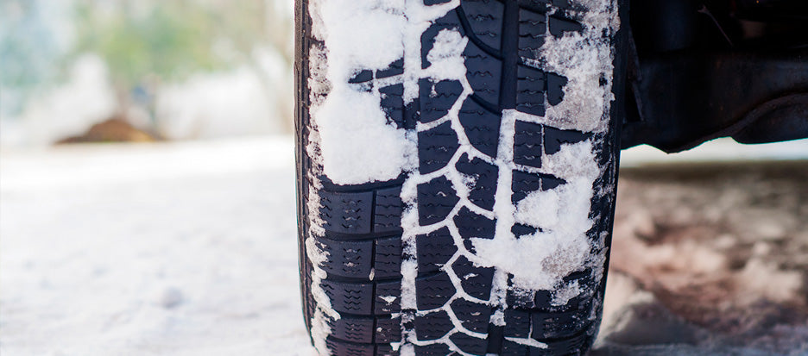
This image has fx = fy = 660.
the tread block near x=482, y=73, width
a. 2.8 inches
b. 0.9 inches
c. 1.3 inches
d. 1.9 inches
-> b
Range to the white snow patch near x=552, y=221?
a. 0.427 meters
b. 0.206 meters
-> a
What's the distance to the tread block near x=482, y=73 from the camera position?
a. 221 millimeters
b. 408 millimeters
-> b
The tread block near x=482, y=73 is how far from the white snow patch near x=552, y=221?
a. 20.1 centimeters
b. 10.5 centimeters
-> b
